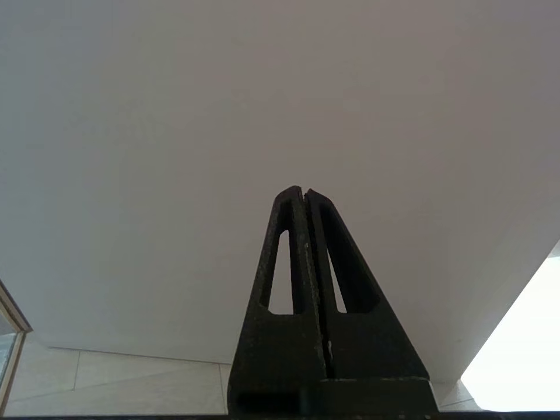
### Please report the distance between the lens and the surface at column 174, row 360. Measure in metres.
Estimated at 0.868 metres.

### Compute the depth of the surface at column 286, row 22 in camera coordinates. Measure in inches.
The camera is 15.4 inches from the surface at column 286, row 22.

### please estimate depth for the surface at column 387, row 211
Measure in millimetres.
539 millimetres from the camera.

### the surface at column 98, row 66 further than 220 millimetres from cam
Yes.

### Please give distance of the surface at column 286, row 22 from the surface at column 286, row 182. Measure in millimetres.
roughly 201 millimetres

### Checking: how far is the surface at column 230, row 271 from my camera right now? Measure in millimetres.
Depth: 648 millimetres.

